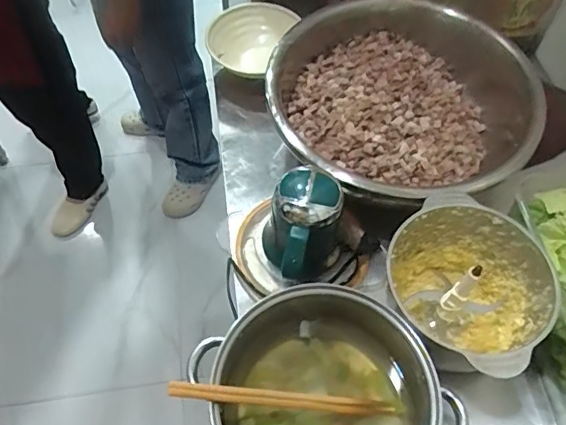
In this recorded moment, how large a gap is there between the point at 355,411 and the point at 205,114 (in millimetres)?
1038

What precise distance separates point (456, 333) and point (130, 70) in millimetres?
1130

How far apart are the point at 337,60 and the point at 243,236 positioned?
34.3 cm

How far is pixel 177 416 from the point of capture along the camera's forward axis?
136.1 cm

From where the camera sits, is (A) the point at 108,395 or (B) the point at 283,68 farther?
(A) the point at 108,395

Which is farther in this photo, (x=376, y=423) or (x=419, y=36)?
(x=419, y=36)

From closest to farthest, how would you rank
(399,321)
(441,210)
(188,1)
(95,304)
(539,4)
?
1. (399,321)
2. (441,210)
3. (539,4)
4. (188,1)
5. (95,304)

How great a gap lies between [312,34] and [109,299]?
3.923ft

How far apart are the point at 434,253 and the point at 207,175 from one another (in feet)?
3.59

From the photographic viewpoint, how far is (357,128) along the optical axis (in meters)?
0.78

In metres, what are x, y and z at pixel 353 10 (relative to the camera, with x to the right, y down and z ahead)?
(0.113, -0.323, 0.840)

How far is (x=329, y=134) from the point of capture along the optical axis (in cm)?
79.2

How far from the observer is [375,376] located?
0.65 meters

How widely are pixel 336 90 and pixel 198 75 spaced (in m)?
0.64

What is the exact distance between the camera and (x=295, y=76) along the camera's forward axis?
0.86 meters

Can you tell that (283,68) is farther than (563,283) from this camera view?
Yes

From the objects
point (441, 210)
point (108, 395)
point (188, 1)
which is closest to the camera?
point (441, 210)

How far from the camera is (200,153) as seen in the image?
161.4 cm

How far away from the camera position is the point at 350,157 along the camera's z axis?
0.78m

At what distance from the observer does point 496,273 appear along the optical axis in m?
0.70

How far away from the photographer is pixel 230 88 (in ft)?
2.98

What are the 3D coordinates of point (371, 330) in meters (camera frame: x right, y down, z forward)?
(0.111, 0.148, 0.676)

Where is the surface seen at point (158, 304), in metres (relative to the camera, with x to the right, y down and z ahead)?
(-0.384, 0.284, 1.643)
